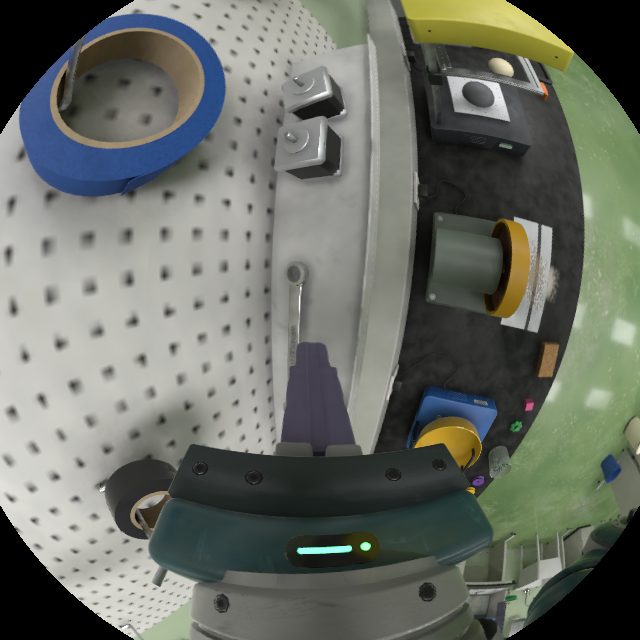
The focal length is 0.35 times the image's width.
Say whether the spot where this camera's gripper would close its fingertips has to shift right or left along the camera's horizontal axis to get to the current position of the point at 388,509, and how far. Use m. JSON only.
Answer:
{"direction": "right", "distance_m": 0.023}

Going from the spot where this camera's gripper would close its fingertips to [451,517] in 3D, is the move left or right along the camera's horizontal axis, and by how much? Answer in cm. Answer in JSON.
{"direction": "right", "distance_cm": 3.8}

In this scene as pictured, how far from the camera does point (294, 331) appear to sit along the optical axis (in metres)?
0.20

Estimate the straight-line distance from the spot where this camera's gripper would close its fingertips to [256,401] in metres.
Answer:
0.11

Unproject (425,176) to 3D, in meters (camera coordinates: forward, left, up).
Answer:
(0.522, -0.318, 0.433)

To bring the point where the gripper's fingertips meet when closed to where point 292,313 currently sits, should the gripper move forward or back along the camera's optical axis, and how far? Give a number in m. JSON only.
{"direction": "forward", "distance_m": 0.034}

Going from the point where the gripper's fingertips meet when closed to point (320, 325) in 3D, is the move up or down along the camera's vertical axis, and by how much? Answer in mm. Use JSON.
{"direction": "up", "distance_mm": 20}

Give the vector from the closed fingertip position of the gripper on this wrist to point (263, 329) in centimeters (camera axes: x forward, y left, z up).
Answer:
(4.9, 4.9, 1.5)

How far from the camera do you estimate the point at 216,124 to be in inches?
4.23

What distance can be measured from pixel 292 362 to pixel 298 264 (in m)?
0.09

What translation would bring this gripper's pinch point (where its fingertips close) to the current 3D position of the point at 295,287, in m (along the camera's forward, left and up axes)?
(0.025, 0.015, 0.053)

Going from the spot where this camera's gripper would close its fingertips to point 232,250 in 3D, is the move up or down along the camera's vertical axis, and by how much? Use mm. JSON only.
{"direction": "up", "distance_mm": 79}

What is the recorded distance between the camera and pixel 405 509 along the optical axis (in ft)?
0.12

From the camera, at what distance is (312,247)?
7.18 inches

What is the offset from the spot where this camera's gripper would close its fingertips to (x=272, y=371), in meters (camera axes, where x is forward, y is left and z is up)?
(0.074, 0.046, -0.033)

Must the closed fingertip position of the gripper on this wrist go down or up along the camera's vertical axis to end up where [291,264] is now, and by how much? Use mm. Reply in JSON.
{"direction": "up", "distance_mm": 72}

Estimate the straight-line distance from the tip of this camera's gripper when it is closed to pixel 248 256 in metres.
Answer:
0.10

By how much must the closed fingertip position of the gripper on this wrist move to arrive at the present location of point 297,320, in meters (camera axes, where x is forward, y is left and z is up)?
(0.033, 0.014, 0.024)
